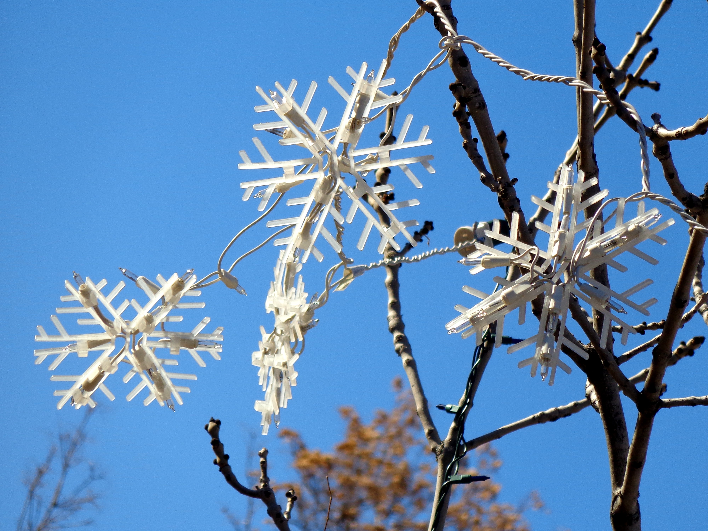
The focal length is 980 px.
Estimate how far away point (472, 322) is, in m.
0.446
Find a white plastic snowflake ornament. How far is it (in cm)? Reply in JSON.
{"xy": [561, 273], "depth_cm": 43.8}
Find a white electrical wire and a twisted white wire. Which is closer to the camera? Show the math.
White electrical wire: at (418, 256), depth ≈ 51.1 cm
Twisted white wire: at (569, 83), depth ≈ 46.0 cm
Depths: 46.0 < 51.1
Closer to the camera: twisted white wire
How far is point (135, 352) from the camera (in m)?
0.520
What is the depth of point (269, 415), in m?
0.517
